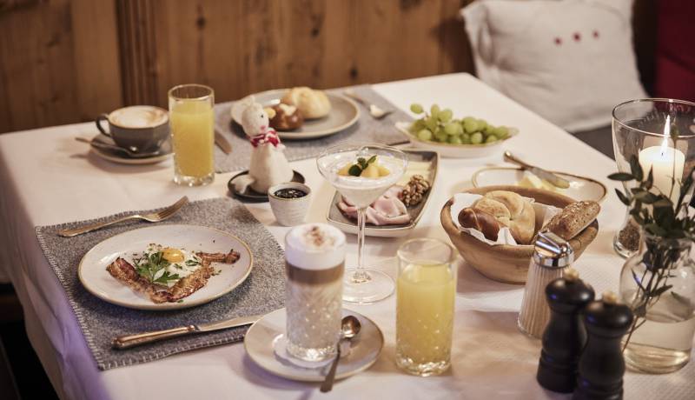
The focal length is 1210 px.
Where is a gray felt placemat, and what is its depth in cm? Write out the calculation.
Pixel: (136, 320)
Endpoints: (69, 301), (282, 268)
Span in pixels = sqrt((282 - 69)^2 + (301 - 268)^2) = 216 px
True span ≈ 27.0 cm
Distance from the camera = focal length * true span / span in pixels = 1210 * 27.0 / 216 = 151.2 cm
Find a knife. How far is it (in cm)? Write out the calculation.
Pixel: (181, 332)
Endpoints: (111, 344), (261, 316)
Span in pixels = sqrt((261 - 111)^2 + (344 - 316)^2) = 153 px
True span ≈ 17.8 cm
Distance from the camera = focal length * true span / span in pixels = 1210 * 17.8 / 153 = 140.8 cm
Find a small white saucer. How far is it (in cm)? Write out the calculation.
Pixel: (303, 373)
Endpoints: (244, 347), (380, 352)
Span in pixels = sqrt((380 - 244)^2 + (352 - 347)^2) = 136 px
True span ≈ 15.6 cm
Distance from the camera = focal length * true span / span in pixels = 1210 * 15.6 / 136 = 138.8 cm
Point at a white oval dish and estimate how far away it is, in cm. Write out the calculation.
Pixel: (169, 239)
Endpoints: (77, 270), (251, 256)
Span in pixels = sqrt((251 - 77)^2 + (270 - 256)^2) = 175 px
True span ≈ 22.6 cm
Distance from the camera = focal length * true span / span in pixels = 1210 * 22.6 / 175 = 156.3 cm
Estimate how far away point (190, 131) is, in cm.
181.7
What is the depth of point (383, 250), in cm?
164.8
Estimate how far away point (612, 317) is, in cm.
126.9
